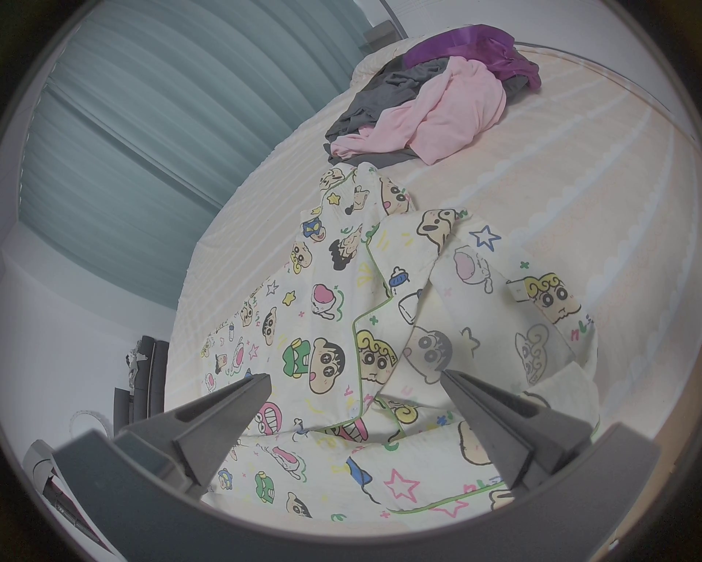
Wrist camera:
Say whether pixel 470,176 is located less than 0.3m from the camera that shot this.
A. No
B. Yes
B
Pixel 306,418 is how far from the camera?
A. 0.351m
B. 0.163m
C. 0.076m
B
Distance of pixel 487,181 from camera < 0.3m?
A. Yes
B. No
A
If I'm looking through this camera, how far away is pixel 457,392?
A. 0.040m
B. 0.071m
C. 0.023m
D. 0.013m
B
Does pixel 304,443 sit beyond the 0.096m mark from the camera?
A. No
B. Yes
B
What's the distance from my viewpoint to pixel 239,393?
A. 0.063m
B. 0.264m
C. 0.164m
D. 0.102m
A
Compute the norm of the vector from pixel 304,443 to pixel 457,392.
A. 0.162m
B. 0.254m
A
Looking at this photo, what's the depth of pixel 354,123?
A. 0.126m
B. 0.306m
C. 0.197m
B
